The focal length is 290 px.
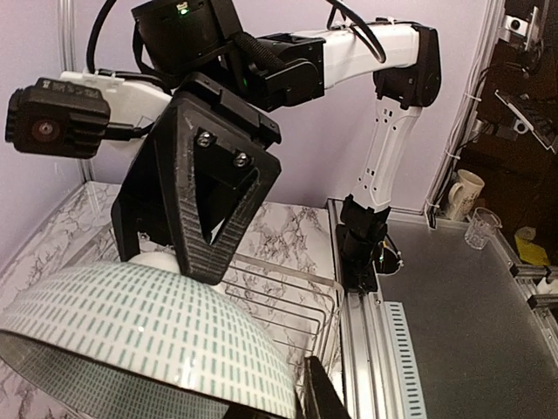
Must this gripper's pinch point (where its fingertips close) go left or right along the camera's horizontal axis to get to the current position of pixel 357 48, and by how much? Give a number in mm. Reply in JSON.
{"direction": "right", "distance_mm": 75}

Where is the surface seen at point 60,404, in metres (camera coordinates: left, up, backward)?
(0.323, -0.273, -0.279)

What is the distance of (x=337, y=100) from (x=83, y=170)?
746mm

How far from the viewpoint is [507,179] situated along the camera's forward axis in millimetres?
1889

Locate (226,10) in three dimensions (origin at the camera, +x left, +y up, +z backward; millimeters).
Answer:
(42, 149, -176)

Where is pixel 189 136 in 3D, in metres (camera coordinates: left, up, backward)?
(0.041, 0.034, -0.120)

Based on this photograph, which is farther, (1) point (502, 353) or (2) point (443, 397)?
(1) point (502, 353)

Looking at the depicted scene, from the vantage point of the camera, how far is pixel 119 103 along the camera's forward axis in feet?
0.442

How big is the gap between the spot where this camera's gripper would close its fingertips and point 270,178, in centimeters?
9.1

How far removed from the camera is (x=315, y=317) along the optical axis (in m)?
0.484

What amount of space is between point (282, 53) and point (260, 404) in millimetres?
237

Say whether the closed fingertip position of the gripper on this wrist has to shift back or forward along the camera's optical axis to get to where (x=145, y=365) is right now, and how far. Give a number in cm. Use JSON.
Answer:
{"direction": "back", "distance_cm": 4.5}

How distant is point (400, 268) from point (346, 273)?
136 mm

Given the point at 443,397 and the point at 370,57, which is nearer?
the point at 370,57

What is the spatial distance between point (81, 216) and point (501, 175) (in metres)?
2.568

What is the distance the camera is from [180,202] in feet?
0.355

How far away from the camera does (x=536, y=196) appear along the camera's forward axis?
1.949 m

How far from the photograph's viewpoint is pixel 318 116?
0.653 meters

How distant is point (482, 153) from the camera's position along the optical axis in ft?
5.881

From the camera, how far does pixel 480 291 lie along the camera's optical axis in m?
0.558

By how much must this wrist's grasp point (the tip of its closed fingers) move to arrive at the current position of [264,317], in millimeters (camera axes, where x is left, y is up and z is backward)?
(34, -116, -379)

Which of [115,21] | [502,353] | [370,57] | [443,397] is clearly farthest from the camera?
[115,21]

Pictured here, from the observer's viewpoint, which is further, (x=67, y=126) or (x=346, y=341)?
(x=346, y=341)

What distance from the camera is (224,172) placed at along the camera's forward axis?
0.142m

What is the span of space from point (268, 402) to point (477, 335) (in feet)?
1.923

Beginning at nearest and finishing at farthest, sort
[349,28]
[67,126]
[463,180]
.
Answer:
[67,126] → [349,28] → [463,180]

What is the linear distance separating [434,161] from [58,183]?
1015 mm
